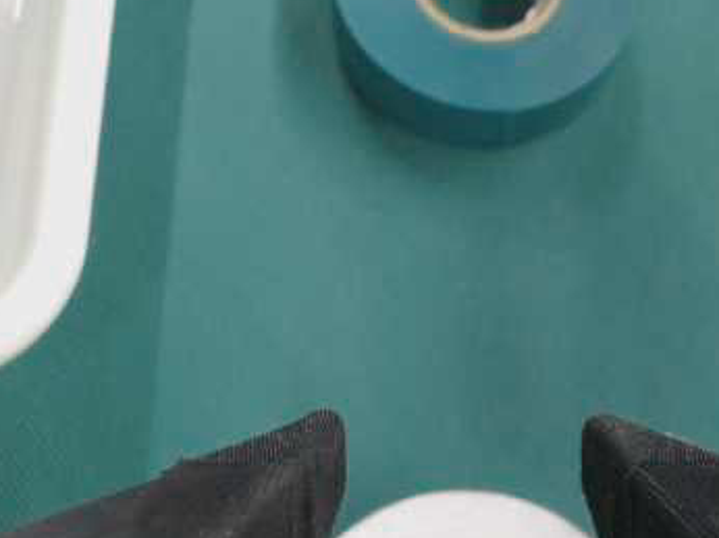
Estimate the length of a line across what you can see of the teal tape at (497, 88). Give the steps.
Real size ~ 6.9 cm
Opposite edges: (337, 22), (630, 22)
Size in pixels = 630 - 337 = 293 px
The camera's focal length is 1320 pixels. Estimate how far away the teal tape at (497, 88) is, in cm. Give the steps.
Depth = focal length * real size / size in pixels = 1320 * 6.9 / 293 = 31.1 cm
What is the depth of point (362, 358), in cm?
29.6
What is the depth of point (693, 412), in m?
0.299
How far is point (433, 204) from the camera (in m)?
0.309
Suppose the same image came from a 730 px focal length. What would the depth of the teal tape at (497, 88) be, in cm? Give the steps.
Depth = focal length * real size / size in pixels = 730 * 6.9 / 293 = 17.2 cm
